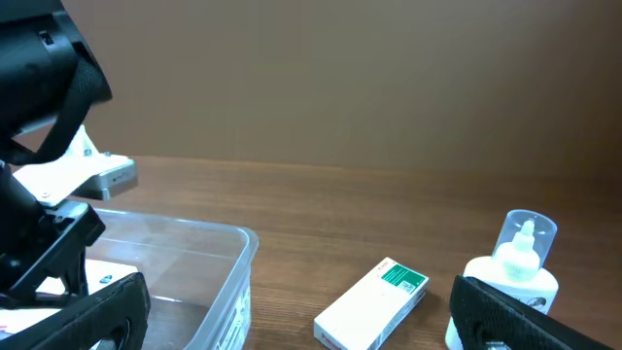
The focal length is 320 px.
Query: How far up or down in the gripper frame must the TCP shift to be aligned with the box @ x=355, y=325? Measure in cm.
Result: 16.1 cm down
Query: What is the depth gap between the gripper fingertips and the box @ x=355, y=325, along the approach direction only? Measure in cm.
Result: 12.2 cm
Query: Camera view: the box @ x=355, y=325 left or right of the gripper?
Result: right
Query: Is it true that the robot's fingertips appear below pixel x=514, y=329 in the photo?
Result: no
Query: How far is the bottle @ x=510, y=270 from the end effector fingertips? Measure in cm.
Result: 19.6 cm
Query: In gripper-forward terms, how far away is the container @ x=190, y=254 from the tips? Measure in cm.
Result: 17.3 cm
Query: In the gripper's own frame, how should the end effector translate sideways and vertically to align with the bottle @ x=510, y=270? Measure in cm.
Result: 14.4 cm right and 8.4 cm down
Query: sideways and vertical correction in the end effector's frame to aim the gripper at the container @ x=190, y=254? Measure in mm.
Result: 115 mm left and 127 mm down
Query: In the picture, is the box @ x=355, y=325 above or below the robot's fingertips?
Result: below
